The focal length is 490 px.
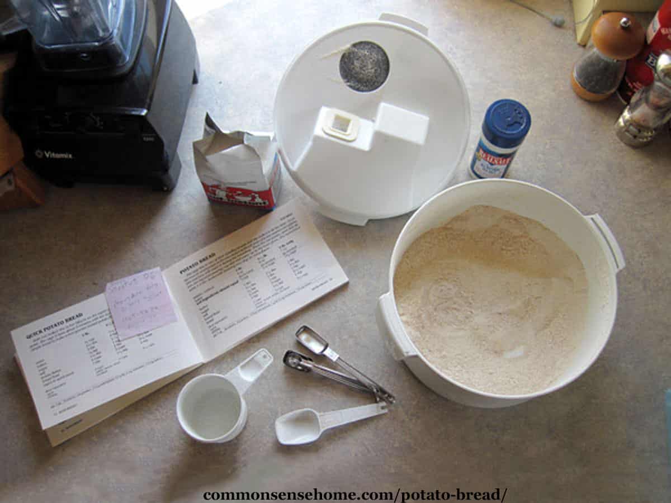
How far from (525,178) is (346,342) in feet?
1.55

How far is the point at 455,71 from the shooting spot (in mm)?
764

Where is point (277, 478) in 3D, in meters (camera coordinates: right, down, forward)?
(-0.09, 0.34, 0.73)

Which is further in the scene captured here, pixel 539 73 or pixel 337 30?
pixel 539 73

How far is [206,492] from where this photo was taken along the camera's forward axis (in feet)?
2.38

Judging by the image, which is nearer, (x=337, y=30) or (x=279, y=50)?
(x=337, y=30)

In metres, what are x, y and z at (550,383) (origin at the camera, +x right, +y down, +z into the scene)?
(0.31, 0.19, 0.72)

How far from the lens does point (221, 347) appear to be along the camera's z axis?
0.80 metres

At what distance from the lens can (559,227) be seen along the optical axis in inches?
31.1

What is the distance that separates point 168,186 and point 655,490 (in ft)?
3.06

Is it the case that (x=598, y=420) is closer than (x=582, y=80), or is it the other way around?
(x=598, y=420)

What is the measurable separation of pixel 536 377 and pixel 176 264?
618 mm

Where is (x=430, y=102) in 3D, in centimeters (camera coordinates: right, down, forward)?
(16, -25, 81)

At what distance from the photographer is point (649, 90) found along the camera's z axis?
2.90 feet

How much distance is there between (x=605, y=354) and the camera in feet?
2.65

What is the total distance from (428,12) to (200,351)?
2.81ft

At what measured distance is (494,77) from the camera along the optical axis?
1.02 m

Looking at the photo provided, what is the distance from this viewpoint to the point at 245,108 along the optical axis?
3.27ft

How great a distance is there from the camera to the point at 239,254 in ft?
2.85

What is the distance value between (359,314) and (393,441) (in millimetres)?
206

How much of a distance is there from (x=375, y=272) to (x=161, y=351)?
38 cm
